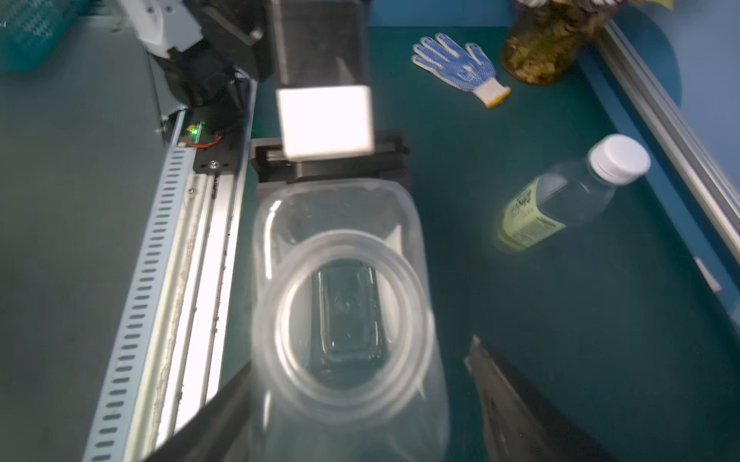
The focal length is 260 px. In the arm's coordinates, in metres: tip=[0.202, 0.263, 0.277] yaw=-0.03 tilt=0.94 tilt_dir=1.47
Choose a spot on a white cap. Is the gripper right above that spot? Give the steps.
White cap: at (618, 158)
Going straight down, the gripper lands at: (355, 360)
Error right in the image: about 0.224 m
Error up in the image: about 0.155 m
Image right, in the arm's axes = (cos(yaw), sin(yaw)) = (cos(-0.03), sin(-0.03)) = (1.000, -0.030)
Image up, in the arm's axes = (-sin(yaw), cos(yaw)) = (0.030, 1.000)
Move = error right * image right + error up * image up = 0.224 * (1.000, -0.030) + 0.155 * (0.030, 1.000) = (0.229, 0.148) m
Target = tip + move = (0.202, 0.263) + (0.229, 0.148) = (0.431, 0.411) m
Length of the move = sqrt(0.229^2 + 0.148^2) = 0.273 m
Lined up (within 0.02 m)? 0.273 >= 0.02, so no
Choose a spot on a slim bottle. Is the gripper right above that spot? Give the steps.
Slim bottle: at (569, 195)
Going straight down, the gripper lands at: (355, 360)
Error right in the image: about 0.215 m
Error up in the image: about 0.149 m
Image right, in the arm's axes = (cos(yaw), sin(yaw)) = (cos(-0.03), sin(-0.03)) = (1.000, -0.030)
Image up, in the arm's axes = (-sin(yaw), cos(yaw)) = (0.030, 1.000)
Move = error right * image right + error up * image up = 0.215 * (1.000, -0.030) + 0.149 * (0.030, 1.000) = (0.219, 0.143) m
Target = tip + move = (0.202, 0.263) + (0.219, 0.143) = (0.421, 0.406) m
Length of the move = sqrt(0.219^2 + 0.143^2) = 0.262 m
Lined up (within 0.02 m)? 0.262 >= 0.02, so no
